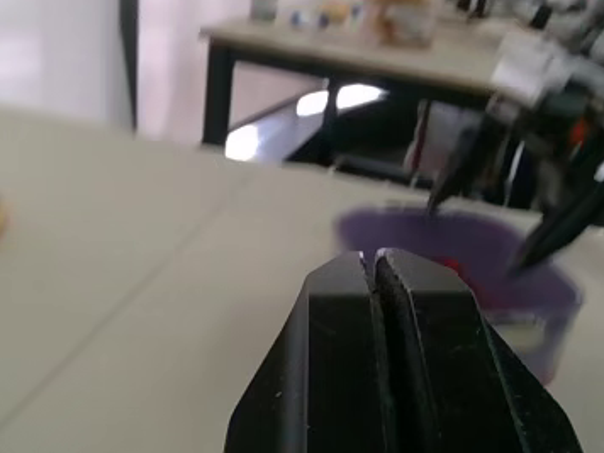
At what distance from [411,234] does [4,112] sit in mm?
572

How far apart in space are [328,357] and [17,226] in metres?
0.552

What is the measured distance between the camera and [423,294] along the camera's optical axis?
0.242ft

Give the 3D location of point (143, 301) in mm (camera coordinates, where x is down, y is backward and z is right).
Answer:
(54, -482, -114)

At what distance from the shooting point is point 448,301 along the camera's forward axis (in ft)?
0.241

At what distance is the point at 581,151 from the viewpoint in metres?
0.369

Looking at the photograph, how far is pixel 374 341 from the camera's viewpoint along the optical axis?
0.225ft

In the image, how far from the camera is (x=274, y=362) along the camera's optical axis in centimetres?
7.0

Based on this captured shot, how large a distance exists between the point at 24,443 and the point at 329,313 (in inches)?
13.07

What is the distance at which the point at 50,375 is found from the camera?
1.313 feet

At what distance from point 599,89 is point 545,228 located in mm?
83

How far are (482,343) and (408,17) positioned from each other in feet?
4.622

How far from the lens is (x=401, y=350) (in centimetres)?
6.9

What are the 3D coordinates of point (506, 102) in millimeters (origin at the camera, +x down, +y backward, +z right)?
(-70, -377, 116)

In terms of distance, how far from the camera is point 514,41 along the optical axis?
0.374 metres

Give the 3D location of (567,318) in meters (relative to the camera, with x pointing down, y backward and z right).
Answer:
(0.052, -0.371, 0.149)

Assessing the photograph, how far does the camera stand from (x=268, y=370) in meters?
0.070
